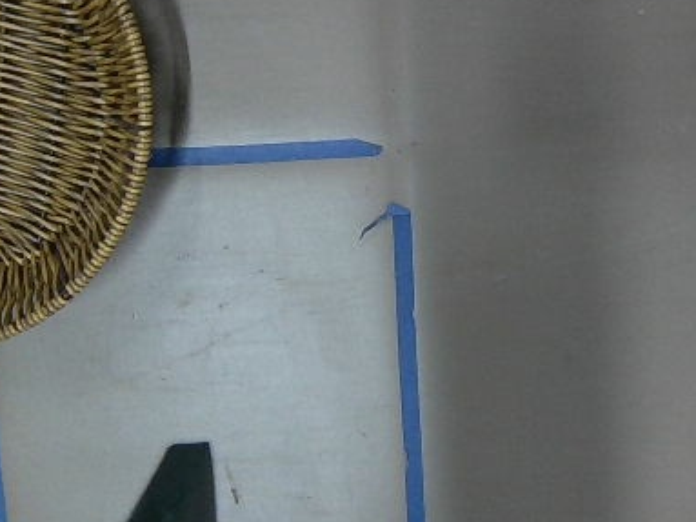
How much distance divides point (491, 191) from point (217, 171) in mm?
145

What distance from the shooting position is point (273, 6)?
0.424 metres

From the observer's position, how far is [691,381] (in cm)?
45.3

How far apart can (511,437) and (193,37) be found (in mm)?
273

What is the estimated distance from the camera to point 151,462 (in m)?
0.482

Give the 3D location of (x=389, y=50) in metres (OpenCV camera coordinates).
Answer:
(0.021, -0.109, 0.425)

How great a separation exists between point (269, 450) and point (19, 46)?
25.1 centimetres

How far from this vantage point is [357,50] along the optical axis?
42.7cm

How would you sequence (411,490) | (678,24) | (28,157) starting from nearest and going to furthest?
1. (678,24)
2. (28,157)
3. (411,490)

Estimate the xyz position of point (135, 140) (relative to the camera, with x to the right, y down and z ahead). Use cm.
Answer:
(-10.4, -5.9, 41.3)

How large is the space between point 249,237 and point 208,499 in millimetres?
309

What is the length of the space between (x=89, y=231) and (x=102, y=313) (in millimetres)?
53

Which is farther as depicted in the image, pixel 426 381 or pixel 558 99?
pixel 426 381

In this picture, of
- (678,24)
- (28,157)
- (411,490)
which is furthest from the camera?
(411,490)

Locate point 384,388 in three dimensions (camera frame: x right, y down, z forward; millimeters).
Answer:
(20, 69, 464)

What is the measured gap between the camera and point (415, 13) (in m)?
0.420

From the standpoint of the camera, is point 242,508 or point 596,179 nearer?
point 596,179

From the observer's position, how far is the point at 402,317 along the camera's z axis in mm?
455

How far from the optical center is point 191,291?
459mm

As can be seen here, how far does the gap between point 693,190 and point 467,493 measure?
0.672 ft

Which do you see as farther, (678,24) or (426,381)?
(426,381)

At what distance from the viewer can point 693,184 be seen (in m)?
0.430

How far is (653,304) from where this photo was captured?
0.445 meters
